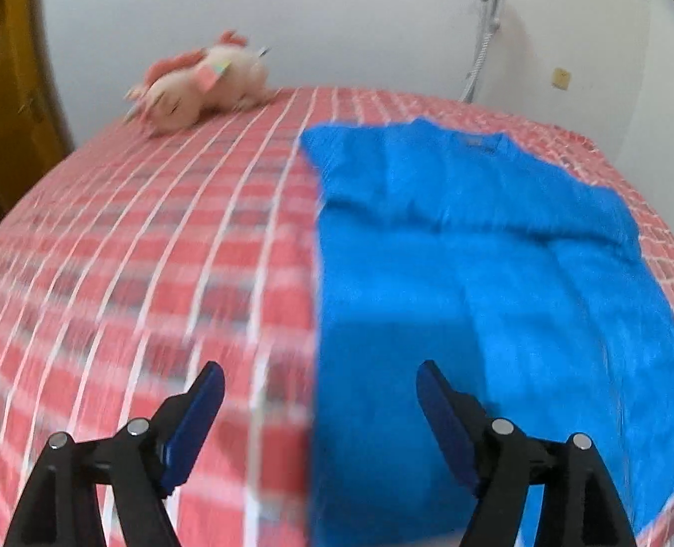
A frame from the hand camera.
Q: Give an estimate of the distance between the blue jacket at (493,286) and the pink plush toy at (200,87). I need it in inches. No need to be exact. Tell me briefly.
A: Around 22 in.
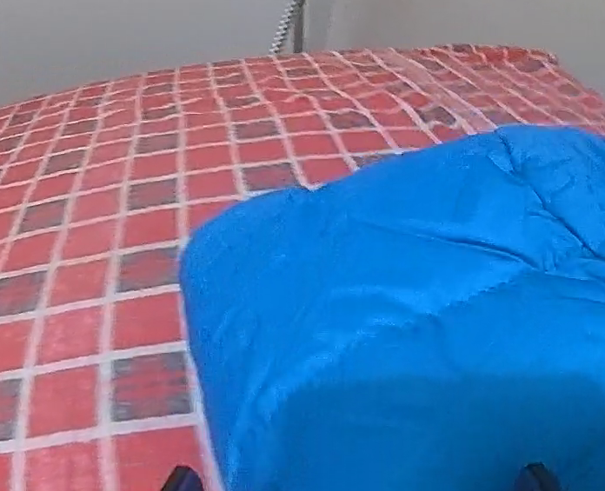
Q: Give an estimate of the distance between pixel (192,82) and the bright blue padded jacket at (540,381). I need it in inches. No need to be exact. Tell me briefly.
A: Around 25 in.
